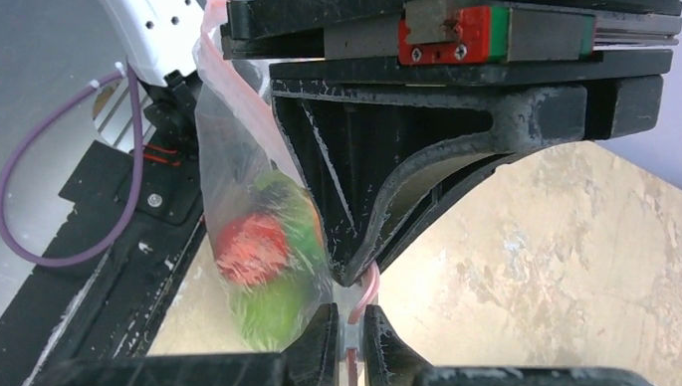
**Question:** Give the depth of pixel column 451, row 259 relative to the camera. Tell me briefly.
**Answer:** Somewhere near 526 millimeters.

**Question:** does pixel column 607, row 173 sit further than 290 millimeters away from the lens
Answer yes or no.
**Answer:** Yes

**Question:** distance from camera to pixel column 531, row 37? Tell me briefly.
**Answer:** Around 64 millimeters.

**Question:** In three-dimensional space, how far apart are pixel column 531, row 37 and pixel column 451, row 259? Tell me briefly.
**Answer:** approx 486 millimeters

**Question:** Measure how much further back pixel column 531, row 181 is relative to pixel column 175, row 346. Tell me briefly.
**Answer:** Roughly 177 millimeters.

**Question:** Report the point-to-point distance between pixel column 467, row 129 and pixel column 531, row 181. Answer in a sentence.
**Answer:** The distance is about 568 millimeters.

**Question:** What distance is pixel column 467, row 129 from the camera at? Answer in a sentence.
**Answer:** Its depth is about 84 millimeters.

